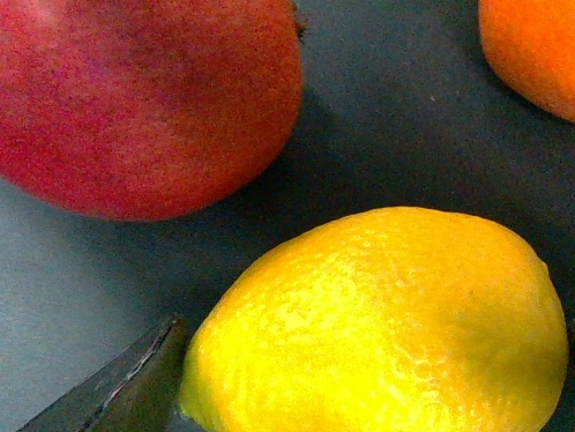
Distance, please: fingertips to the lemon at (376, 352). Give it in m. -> 0.02 m away.
